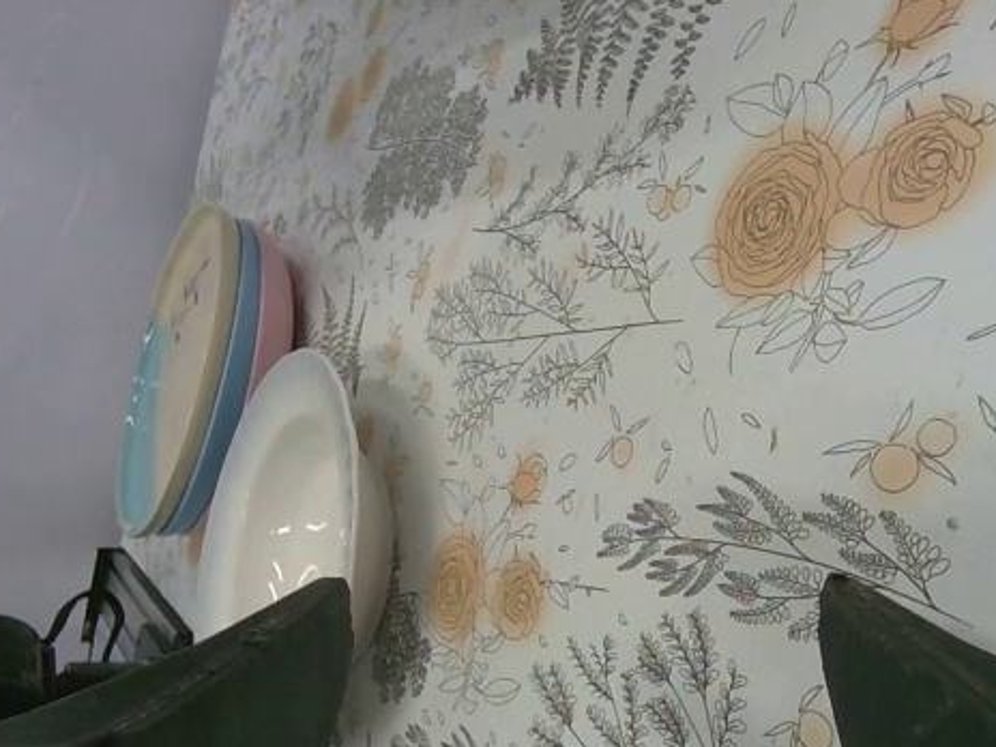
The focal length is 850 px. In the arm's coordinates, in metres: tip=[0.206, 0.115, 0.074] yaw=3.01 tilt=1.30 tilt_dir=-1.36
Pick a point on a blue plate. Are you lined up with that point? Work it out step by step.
Blue plate: pixel (232, 391)
Spot straight below the gripper: (809, 620)
Gap right in the image ≈ -0.318 m
Gap up in the image ≈ 0.140 m
Image right, in the arm's axes = (cos(yaw), sin(yaw)) = (cos(3.01), sin(3.01)) = (-0.991, 0.131)
Image up, in the arm's axes = (-sin(yaw), cos(yaw)) = (-0.131, -0.991)
Move = gap right * image right + gap up * image up = -0.318 * (-0.991, 0.131) + 0.140 * (-0.131, -0.991) = (0.297, -0.180) m
Target = tip + move = (0.206, 0.115) + (0.297, -0.180) = (0.503, -0.065) m
Distance to move = sqrt(0.297^2 + (-0.180)^2) = 0.347 m
Lined up (within 0.02 m)? 0.347 >= 0.02, so no
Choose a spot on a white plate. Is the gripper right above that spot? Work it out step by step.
White plate: pixel (299, 507)
Spot straight below the gripper: (809, 620)
Gap right in the image ≈ -0.275 m
Gap up in the image ≈ 0.075 m
Image right, in the arm's axes = (cos(yaw), sin(yaw)) = (cos(3.01), sin(3.01)) = (-0.991, 0.131)
Image up, in the arm's axes = (-sin(yaw), cos(yaw)) = (-0.131, -0.991)
Move = gap right * image right + gap up * image up = -0.275 * (-0.991, 0.131) + 0.075 * (-0.131, -0.991) = (0.263, -0.110) m
Target = tip + move = (0.206, 0.115) + (0.263, -0.110) = (0.469, 0.005) m
Distance to move = sqrt(0.263^2 + (-0.110)^2) = 0.285 m
Lined up (within 0.02 m)? 0.285 >= 0.02, so no
